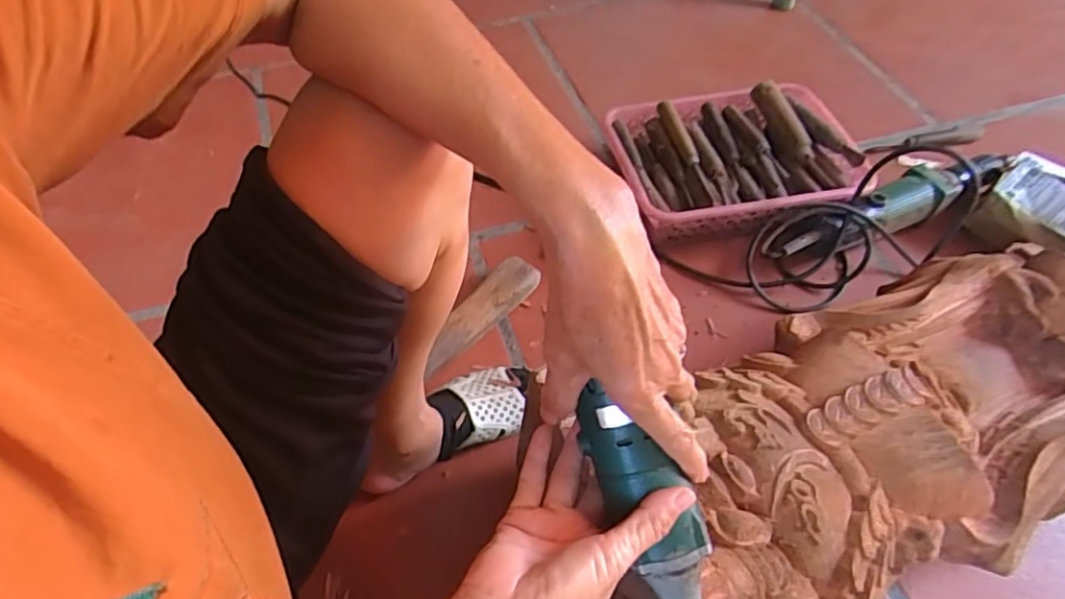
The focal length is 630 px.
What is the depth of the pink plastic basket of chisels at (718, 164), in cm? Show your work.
Edges: (624, 179), (851, 138)
Physical size ≈ 32.4 cm
Apparent size = √((851 − 624)² + (179 − 138)²) = 231 px
Depth = focal length × physical size ÷ apparent size = 630 × 32.4 ÷ 231 = 88.4 cm
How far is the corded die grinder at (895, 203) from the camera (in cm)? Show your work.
Edges: (768, 258), (1004, 157)
Physical size ≈ 34.4 cm
Apparent size = √((1004 − 768)² + (258 − 157)²) = 257 px
Depth = focal length × physical size ÷ apparent size = 630 × 34.4 ÷ 257 = 84.3 cm
